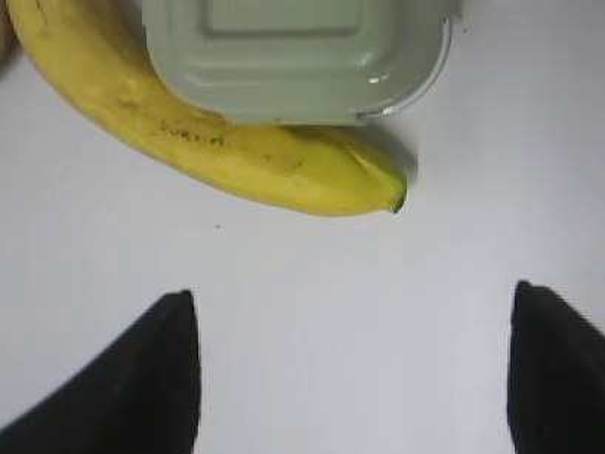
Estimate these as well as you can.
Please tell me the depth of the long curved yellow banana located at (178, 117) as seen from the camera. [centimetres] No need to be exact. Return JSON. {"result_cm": 27}
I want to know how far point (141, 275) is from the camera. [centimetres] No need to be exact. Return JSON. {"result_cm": 33}
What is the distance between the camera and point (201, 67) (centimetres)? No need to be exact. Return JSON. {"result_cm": 24}
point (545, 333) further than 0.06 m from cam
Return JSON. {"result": true}
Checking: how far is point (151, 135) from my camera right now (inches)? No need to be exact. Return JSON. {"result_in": 11}
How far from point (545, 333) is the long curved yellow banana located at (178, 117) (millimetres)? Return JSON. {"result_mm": 195}
